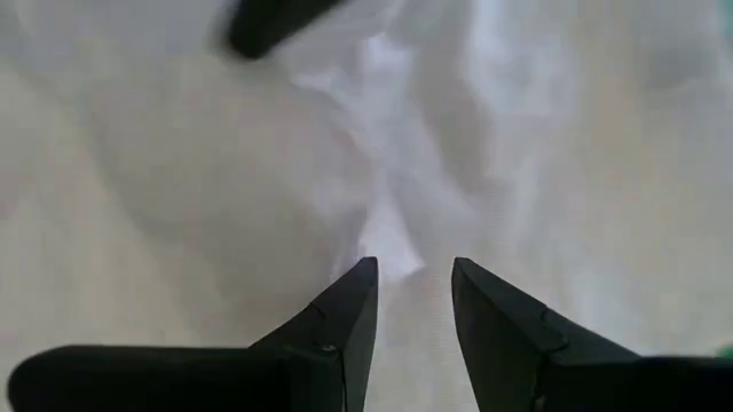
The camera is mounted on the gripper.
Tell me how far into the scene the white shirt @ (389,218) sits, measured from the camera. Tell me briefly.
Somewhere near 159 mm.
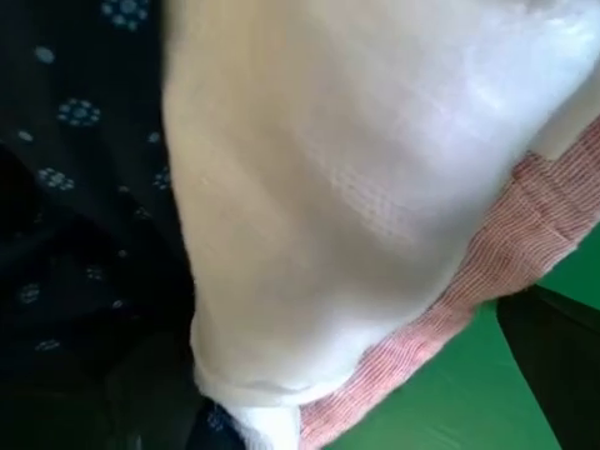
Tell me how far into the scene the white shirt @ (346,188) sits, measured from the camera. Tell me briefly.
Somewhere near 61 mm.
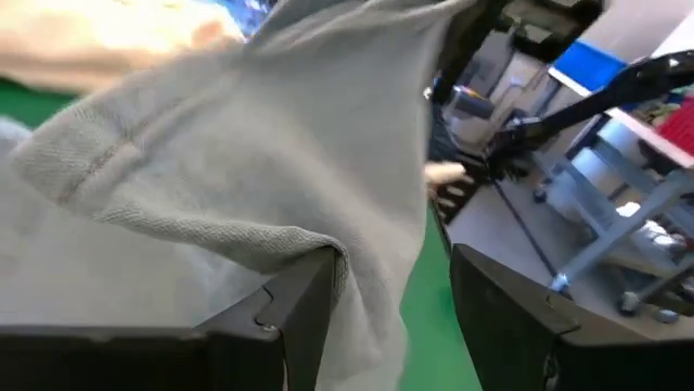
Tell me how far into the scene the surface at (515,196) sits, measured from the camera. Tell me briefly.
Somewhere near 3168 mm.
